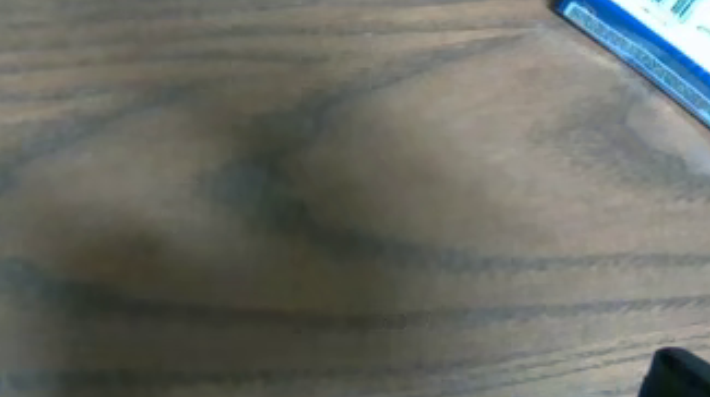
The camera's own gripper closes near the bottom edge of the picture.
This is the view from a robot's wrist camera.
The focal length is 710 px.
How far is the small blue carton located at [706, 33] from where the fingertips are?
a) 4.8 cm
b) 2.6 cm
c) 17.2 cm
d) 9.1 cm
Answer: c
